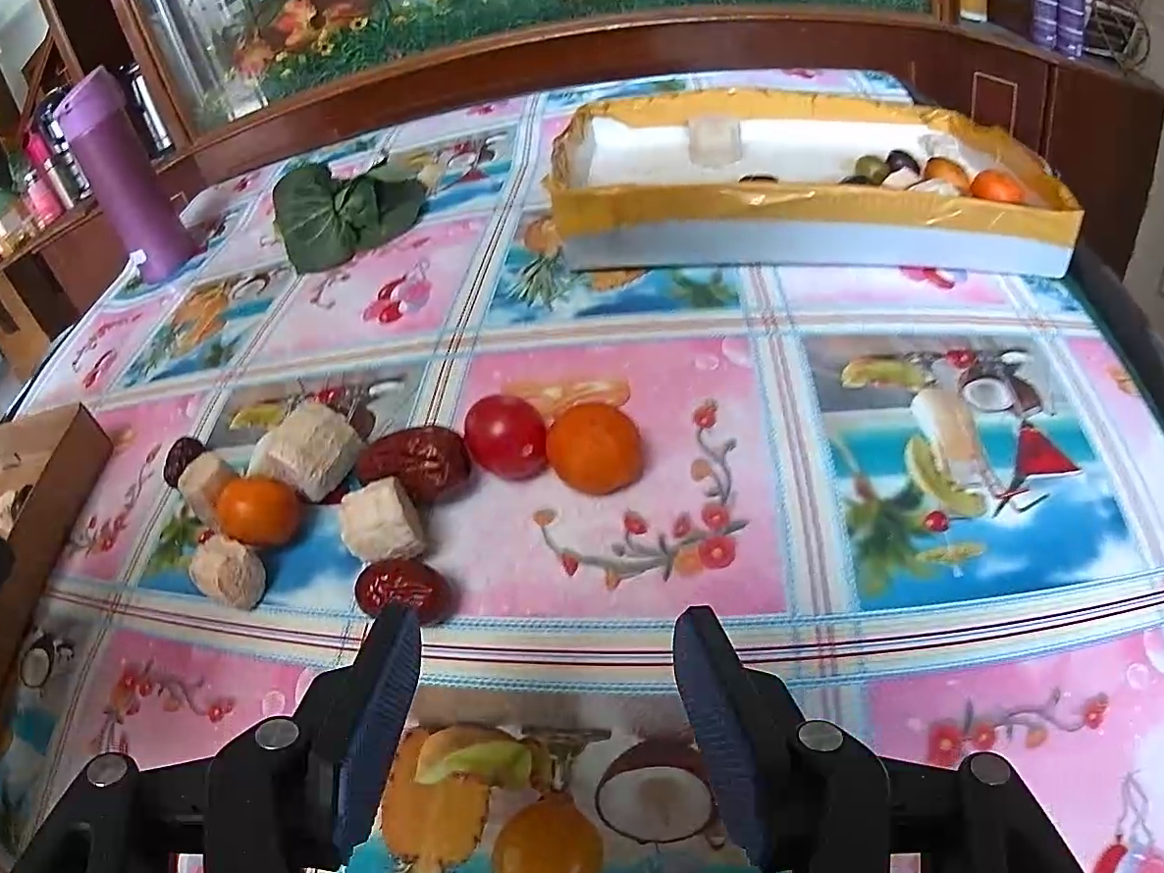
1. Seen by the camera, which item is not farther left, the dark date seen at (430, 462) or the purple bottle seen at (97, 126)?
The dark date.
2. If the beige chunk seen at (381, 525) and the purple bottle seen at (97, 126) swapped places, which way would the purple bottle seen at (97, 126) have to move across the image, right or left?
Right.
3. Someone facing the camera is told to glance toward the beige chunk. With 12 o'clock straight ahead, should they glance nearer 9 o'clock or 3 o'clock?
3 o'clock.
4. If the photo is cropped starting at the upper edge, would the purple bottle seen at (97, 126) be removed before the beige chunk?
Yes.
5. Suppose one were moved onto the camera's line of sight to the other, both keeping their distances. Which of the purple bottle seen at (97, 126) or the beige chunk would be blocked?
The purple bottle.
